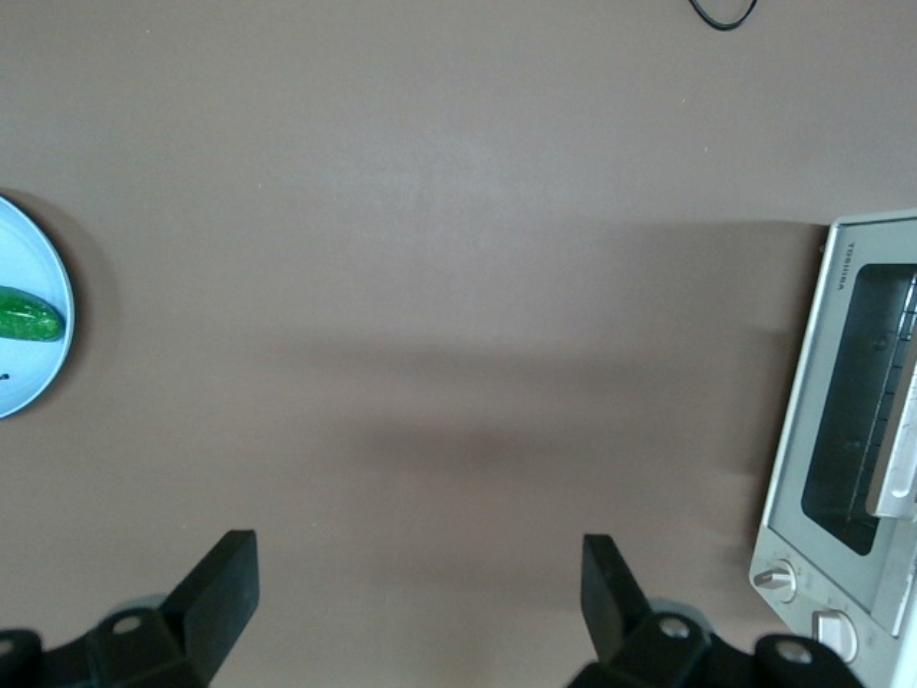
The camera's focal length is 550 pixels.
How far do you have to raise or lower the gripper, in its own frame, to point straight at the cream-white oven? Down: 16.2 cm.
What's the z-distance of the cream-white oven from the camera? Approx. 44.4 cm.
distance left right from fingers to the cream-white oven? Right: 30.8 cm.
